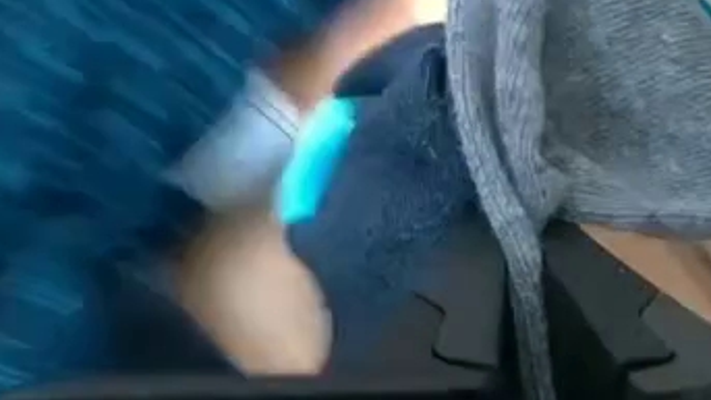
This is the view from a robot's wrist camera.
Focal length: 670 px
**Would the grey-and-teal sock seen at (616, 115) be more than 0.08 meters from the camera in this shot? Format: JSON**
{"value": true}

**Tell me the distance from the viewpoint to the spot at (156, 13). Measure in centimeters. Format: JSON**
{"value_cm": 21}

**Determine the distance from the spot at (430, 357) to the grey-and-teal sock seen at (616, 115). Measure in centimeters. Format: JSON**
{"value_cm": 7}

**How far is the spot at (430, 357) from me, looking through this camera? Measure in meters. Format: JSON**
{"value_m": 0.06}

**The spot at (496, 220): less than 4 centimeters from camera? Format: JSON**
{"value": false}

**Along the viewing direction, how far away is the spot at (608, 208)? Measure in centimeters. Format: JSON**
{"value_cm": 10}

